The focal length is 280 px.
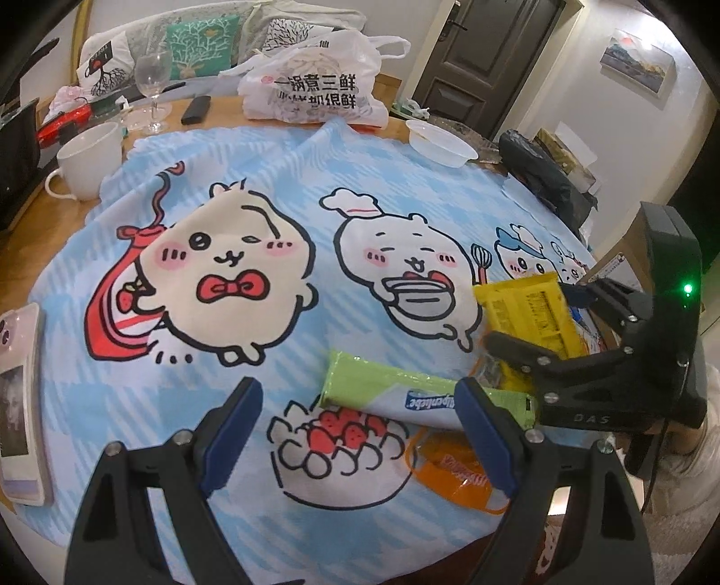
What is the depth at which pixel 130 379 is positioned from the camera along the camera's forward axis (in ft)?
0.364

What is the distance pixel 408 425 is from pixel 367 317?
0.076 meters

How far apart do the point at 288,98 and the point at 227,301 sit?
1.062 feet

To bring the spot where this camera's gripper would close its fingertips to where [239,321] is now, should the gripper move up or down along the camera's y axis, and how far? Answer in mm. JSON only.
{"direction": "up", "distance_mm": 25}

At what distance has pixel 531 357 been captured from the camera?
141 mm

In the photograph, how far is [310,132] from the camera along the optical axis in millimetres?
345

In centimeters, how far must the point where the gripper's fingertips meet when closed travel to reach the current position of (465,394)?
5.5

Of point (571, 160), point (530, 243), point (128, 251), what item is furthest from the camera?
point (571, 160)

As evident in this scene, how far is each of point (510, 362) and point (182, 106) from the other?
2.000ft

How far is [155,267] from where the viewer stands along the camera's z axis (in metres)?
0.152

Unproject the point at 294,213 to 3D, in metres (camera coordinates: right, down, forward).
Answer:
(-0.056, -0.081, 0.229)

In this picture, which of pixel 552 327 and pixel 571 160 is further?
pixel 571 160

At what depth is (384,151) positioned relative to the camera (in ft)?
1.219

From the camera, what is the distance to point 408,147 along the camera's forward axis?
41.7 cm

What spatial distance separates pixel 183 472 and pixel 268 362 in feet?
0.313

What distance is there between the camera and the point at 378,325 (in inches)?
7.34

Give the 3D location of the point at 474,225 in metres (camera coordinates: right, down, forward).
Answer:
(0.147, -0.101, 0.318)

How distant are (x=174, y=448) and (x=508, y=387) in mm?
180

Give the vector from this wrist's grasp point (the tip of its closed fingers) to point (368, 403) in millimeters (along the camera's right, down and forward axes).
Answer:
(5, 17, 7)

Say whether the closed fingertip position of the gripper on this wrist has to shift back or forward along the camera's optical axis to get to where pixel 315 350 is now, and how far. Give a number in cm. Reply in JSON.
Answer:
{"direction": "forward", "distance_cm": 3.1}

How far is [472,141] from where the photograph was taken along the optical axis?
21.22 inches

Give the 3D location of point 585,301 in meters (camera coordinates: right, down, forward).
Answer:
(0.183, -0.003, 0.167)

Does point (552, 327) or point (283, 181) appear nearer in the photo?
point (552, 327)

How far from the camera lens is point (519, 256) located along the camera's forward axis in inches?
12.26

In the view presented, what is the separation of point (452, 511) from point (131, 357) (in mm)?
207

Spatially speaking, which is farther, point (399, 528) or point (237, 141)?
point (237, 141)

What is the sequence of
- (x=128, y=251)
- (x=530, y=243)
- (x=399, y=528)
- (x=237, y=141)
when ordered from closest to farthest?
(x=399, y=528) < (x=128, y=251) < (x=237, y=141) < (x=530, y=243)
